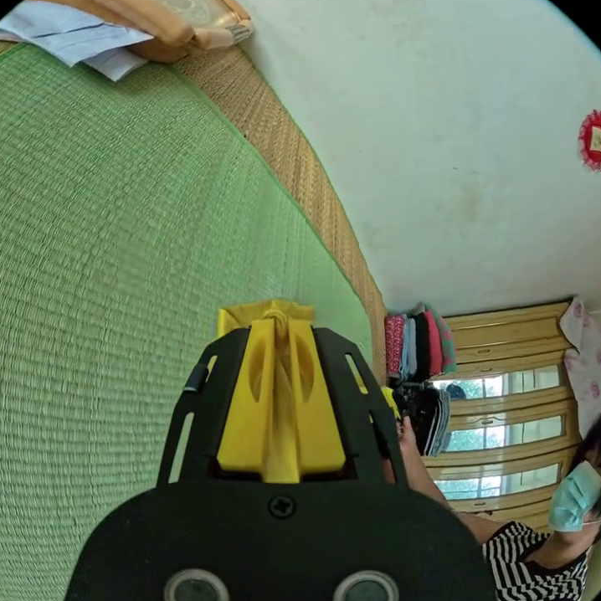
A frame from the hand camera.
Q: As seen in the photo, which lies farther from the camera: point column 418, row 263 or point column 195, row 300?
A: Point column 418, row 263 is farther.
Q: Work out how far point column 464, row 220 is from the camera's viewpoint. Roughly is fine.
A: Roughly 29 inches.
Q: Is point column 116, row 238 more in the foreground than point column 179, row 174? Yes or no?
A: yes
Q: Where along the depth axis is point column 197, row 201, counting from the camera? Roughly is fine.
A: The depth is 8 inches.
Q: What is the depth value of point column 268, row 192? Roughly is fine.
A: Point column 268, row 192 sits about 13 inches away.
Q: I need the actual distance from point column 268, row 192 to point column 116, row 238, not the on-screen one. Roughly is fine.
A: They're about 9 inches apart.
Q: How far is it from point column 197, row 201 over to point column 464, row 220? Roughly is fine.
A: Approximately 35 inches.
